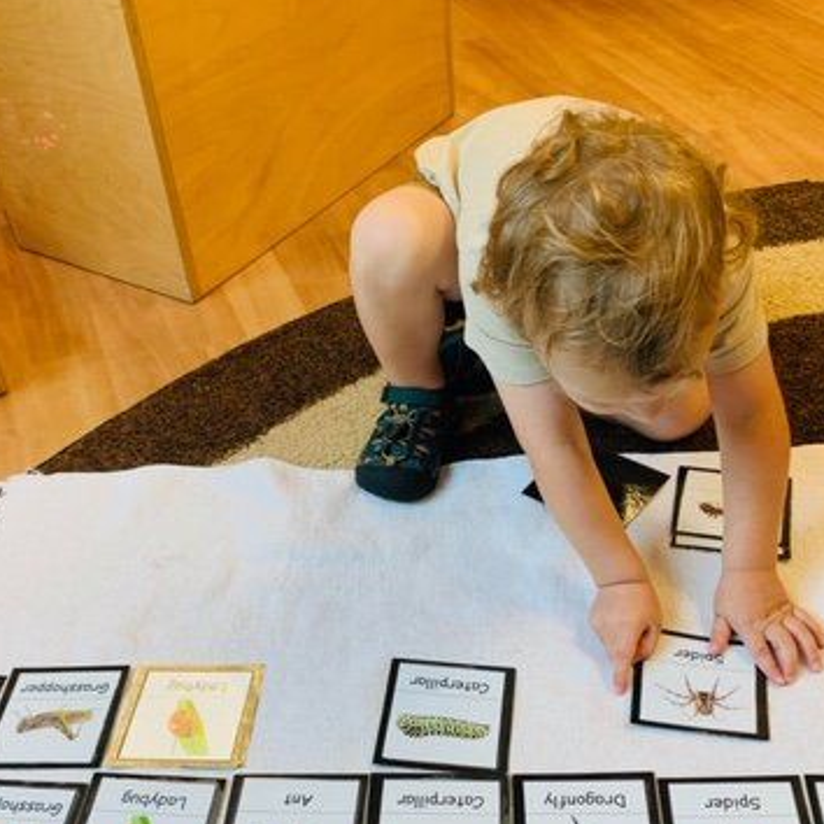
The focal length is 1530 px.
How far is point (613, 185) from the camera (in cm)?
89.6
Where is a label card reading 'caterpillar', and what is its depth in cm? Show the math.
Position in the image: (445, 715)
Endpoints: (380, 722), (510, 713)
Size in pixels = sqrt((510 - 380)^2 + (722 - 713)^2) = 130 px
Physical size: about 9.3 cm
Distance = focal length * physical size / size in pixels = 1530 * 9.3 / 130 = 109.5 cm
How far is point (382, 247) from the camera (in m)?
1.202
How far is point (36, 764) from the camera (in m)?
1.099
